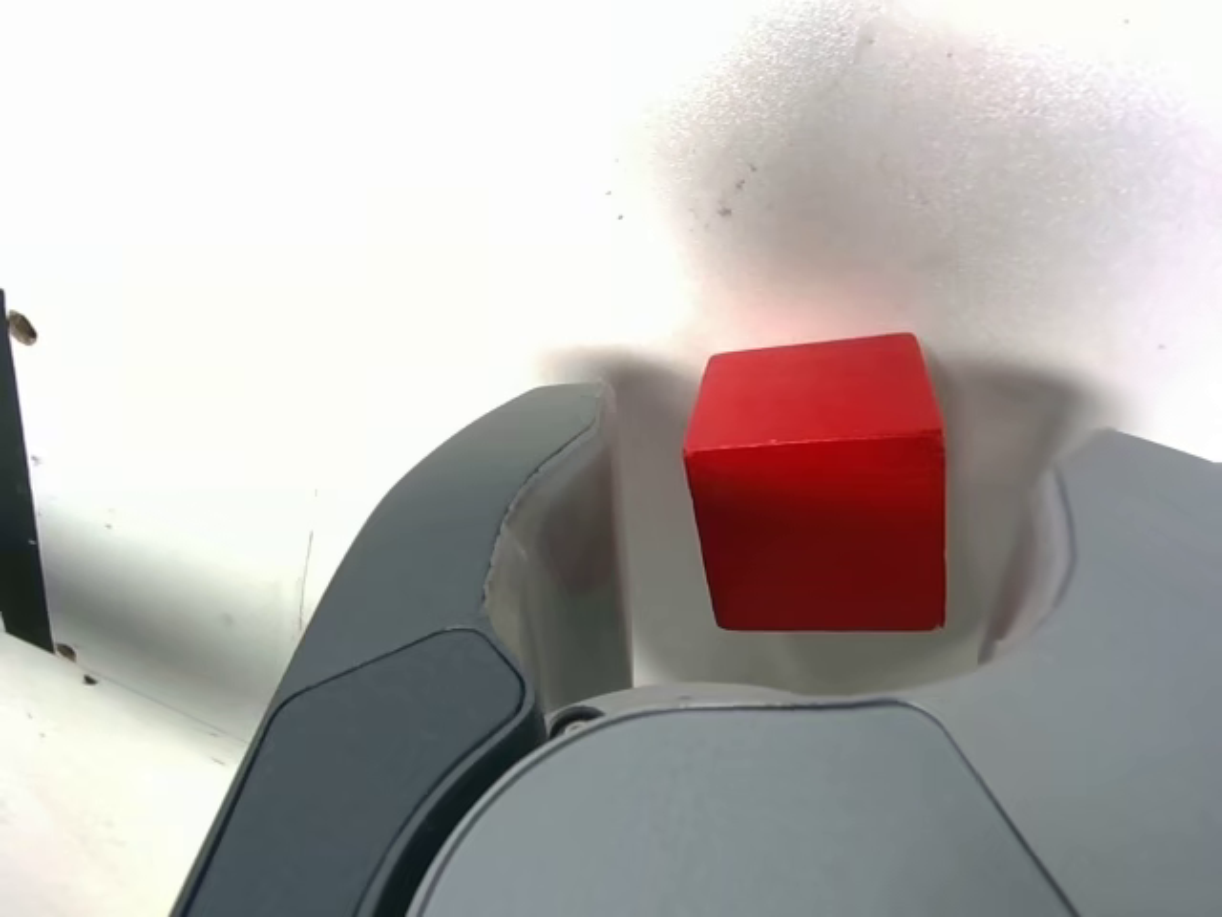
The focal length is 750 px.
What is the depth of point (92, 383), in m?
0.199
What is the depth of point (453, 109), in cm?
14.1
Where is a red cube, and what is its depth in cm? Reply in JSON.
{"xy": [812, 449], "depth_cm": 10.9}
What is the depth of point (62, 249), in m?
0.179
